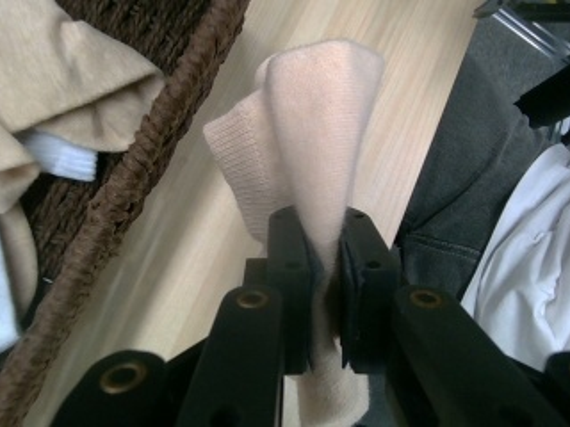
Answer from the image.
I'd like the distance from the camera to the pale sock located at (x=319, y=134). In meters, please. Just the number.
0.089
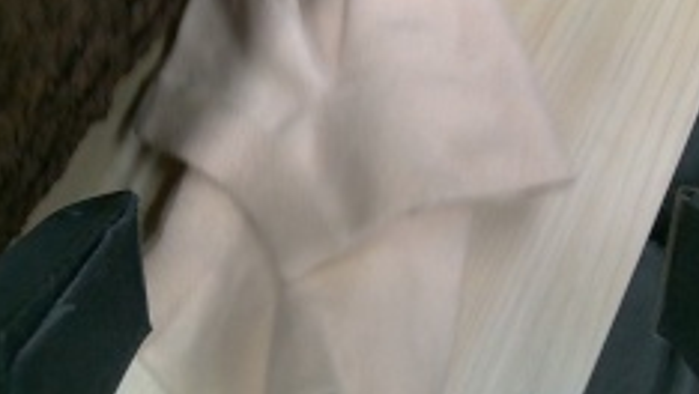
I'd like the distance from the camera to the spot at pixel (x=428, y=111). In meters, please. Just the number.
0.187
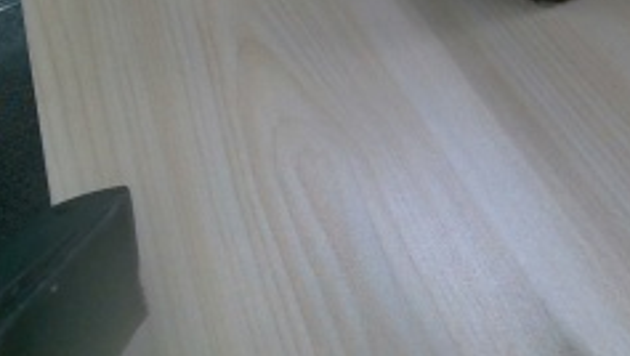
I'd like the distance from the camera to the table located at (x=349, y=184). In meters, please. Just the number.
0.159
